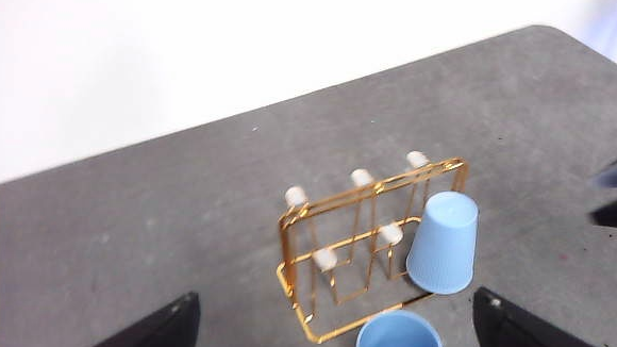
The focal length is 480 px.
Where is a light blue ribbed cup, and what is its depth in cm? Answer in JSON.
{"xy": [440, 258], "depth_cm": 56.6}
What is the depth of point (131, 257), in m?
0.685
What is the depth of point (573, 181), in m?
0.781
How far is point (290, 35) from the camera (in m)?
0.839
